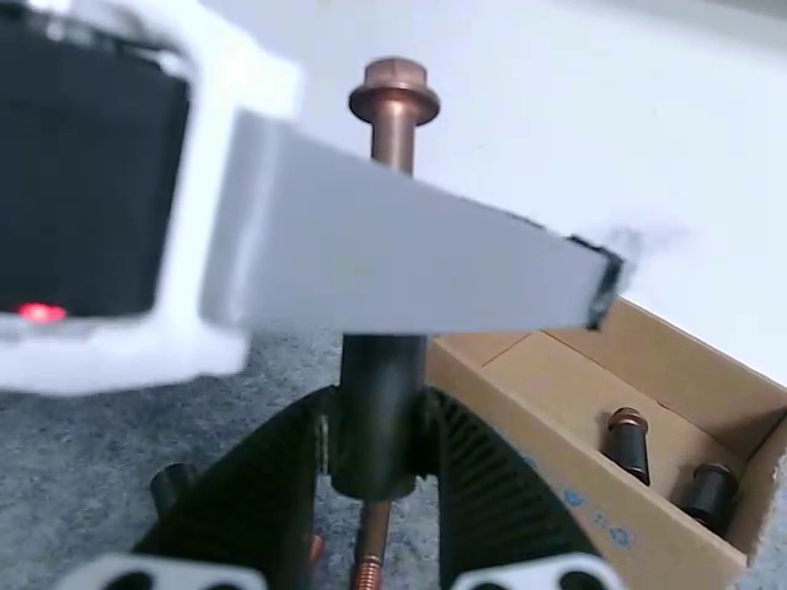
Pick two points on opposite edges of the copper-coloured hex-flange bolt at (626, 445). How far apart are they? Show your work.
True size ≈ 1.9 cm
Endpoints: (606, 447), (645, 445)
Size in pixels = √((645 − 606)² + (447 − 445)²) = 39 px
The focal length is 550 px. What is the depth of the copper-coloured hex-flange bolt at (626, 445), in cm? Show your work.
Distance = focal length × true size ÷ size in pixels = 550 × 1.9 ÷ 39 = 26.8 cm
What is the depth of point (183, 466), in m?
0.23
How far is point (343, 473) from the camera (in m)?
0.11
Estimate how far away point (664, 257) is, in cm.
42.2
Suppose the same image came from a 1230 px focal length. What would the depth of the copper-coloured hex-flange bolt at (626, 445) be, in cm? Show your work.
Distance = focal length × true size ÷ size in pixels = 1230 × 1.9 ÷ 39 = 59.9 cm
